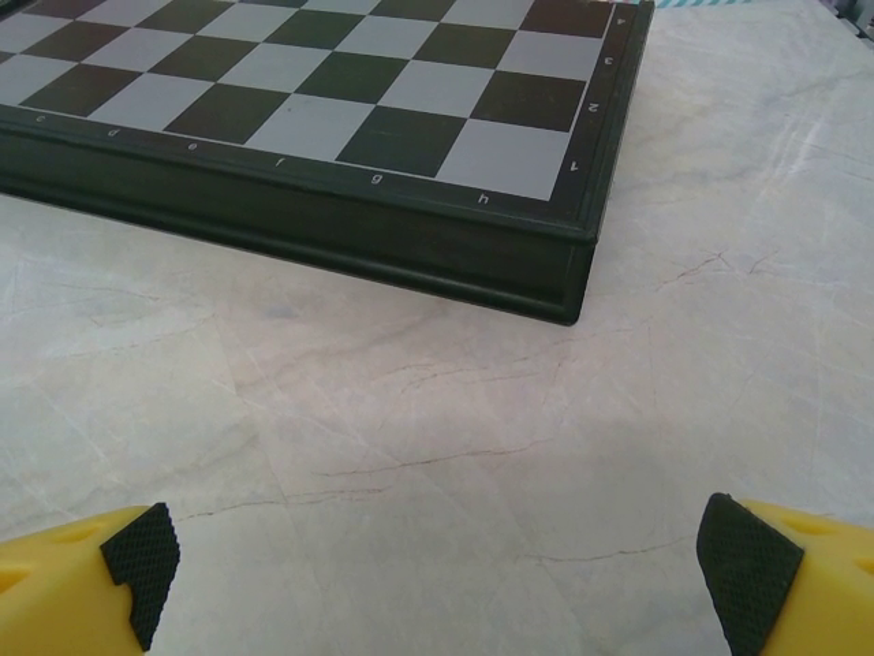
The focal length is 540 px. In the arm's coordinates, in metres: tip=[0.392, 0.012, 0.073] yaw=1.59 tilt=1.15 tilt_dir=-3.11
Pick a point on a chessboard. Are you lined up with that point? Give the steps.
Chessboard: pixel (343, 110)
Spot straight below the gripper: (449, 613)
Error right in the picture ≈ -0.038 m
Error up in the picture ≈ 0.179 m
Picture right, in the arm's axes = (cos(yaw), sin(yaw)) = (cos(1.59), sin(1.59)) = (-0.019, 1.000)
Picture up, in the arm's axes = (-sin(yaw), cos(yaw)) = (-1.000, -0.019)
Move = error right × picture right + error up × picture up = -0.038 × (-0.019, 1.000) + 0.179 × (-1.000, -0.019) = (-0.178, -0.041) m
Goal = tip + move = (0.392, 0.012) + (-0.178, -0.041) = (0.214, -0.029) m
Length of the move = √((-0.178)² + (-0.041)²) = 0.183 m
Lined up (within 0.02 m)? 0.183 ≥ 0.02, so no
